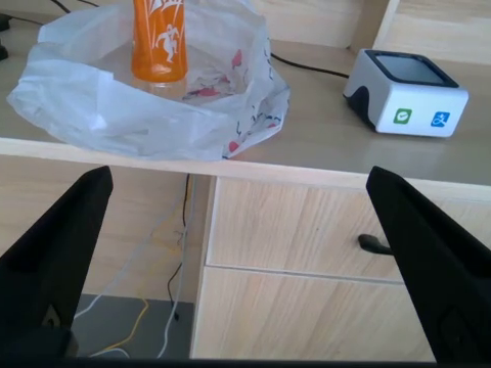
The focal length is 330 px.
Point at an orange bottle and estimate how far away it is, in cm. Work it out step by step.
Position in the image: (160, 62)
Endpoints: (134, 41), (184, 41)
Apparent span = 184 - 134 = 50 px
Actual span ≈ 5.5 cm
Distance from the camera = focal length * actual span / apparent span = 330 * 5.5 / 50 = 36.3 cm
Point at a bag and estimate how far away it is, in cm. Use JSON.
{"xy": [76, 97], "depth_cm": 18.3}
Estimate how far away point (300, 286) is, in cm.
40.5
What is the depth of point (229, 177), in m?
0.302
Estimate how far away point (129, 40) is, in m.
0.397
